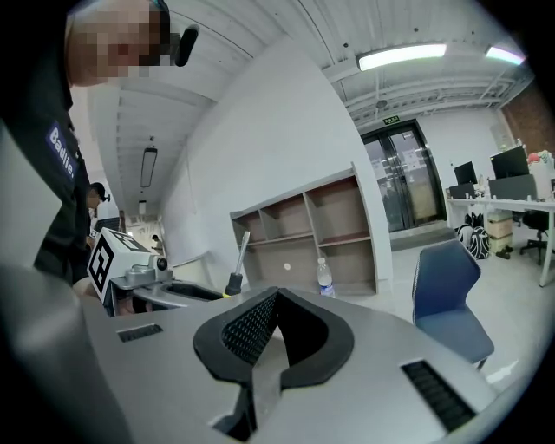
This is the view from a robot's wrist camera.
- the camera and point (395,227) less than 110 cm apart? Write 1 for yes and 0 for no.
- 0
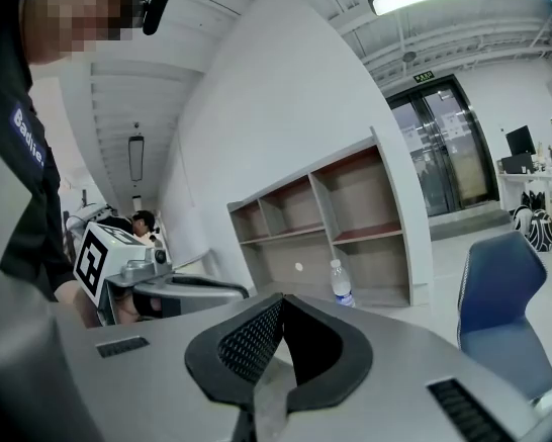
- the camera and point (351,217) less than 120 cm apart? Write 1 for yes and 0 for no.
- 1
